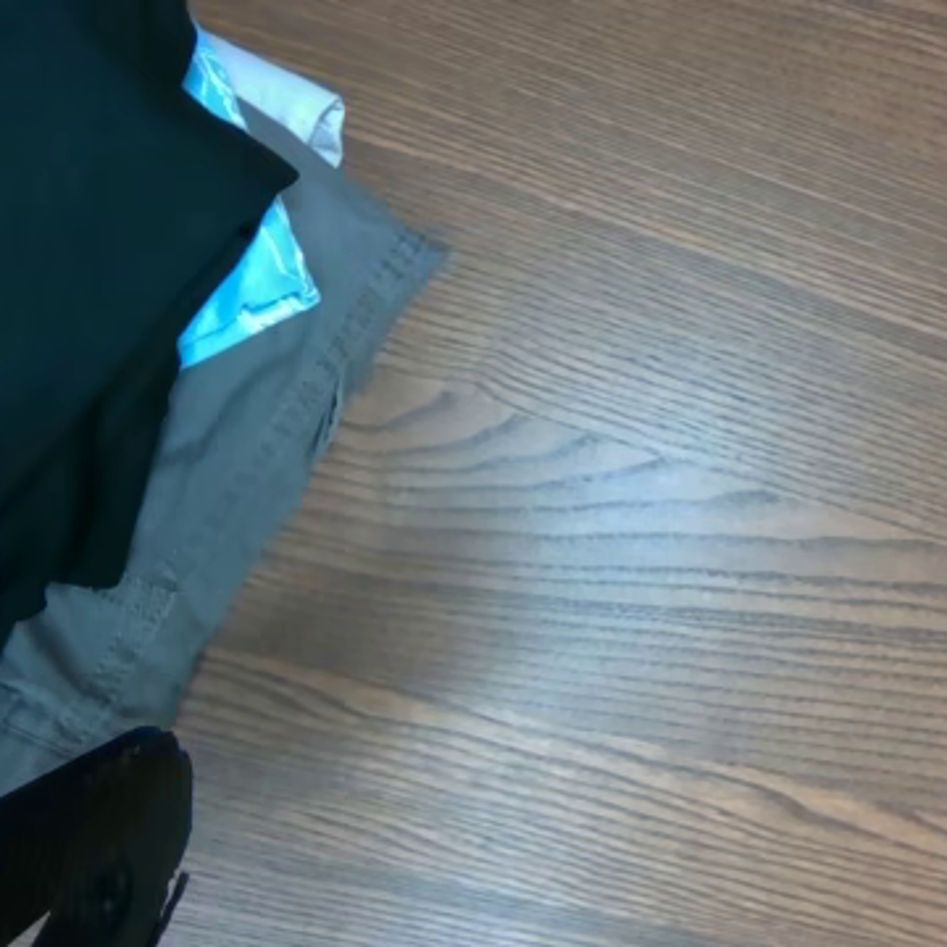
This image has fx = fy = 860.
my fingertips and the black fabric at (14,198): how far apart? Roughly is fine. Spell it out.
eight inches
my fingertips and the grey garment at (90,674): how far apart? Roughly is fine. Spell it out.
nine inches
